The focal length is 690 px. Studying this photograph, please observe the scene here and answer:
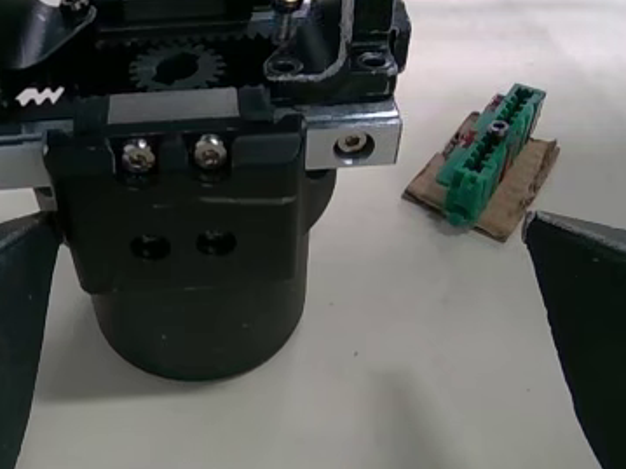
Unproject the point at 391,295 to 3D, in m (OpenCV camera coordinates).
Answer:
(0.017, 0.013, 0.156)

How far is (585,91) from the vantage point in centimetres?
21.5

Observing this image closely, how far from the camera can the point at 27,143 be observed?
0.092 meters

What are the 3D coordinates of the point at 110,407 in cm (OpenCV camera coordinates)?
(-3.9, 3.3, 13.2)

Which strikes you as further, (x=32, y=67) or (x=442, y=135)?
(x=442, y=135)

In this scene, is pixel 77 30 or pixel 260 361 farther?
pixel 260 361

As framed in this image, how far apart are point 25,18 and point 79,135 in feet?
0.106

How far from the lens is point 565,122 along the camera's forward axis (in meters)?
0.204

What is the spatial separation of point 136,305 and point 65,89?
0.038 meters

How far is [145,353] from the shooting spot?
128mm

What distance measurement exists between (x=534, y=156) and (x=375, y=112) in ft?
0.330

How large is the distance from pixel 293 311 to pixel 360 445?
0.027 meters

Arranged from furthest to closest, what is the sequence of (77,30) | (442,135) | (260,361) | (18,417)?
1. (442,135)
2. (260,361)
3. (77,30)
4. (18,417)

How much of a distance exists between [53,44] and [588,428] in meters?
0.094

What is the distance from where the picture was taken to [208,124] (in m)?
0.085

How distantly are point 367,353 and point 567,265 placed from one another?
5.7 centimetres

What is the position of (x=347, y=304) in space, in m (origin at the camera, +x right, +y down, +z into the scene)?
(0.007, 0.015, 0.153)

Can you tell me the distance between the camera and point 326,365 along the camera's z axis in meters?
0.141

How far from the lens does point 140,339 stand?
4.93 inches

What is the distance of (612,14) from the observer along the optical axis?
0.248 metres

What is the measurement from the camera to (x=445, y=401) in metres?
0.137

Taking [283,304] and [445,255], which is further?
[445,255]

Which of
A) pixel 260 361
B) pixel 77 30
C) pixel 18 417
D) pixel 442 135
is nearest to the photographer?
pixel 18 417
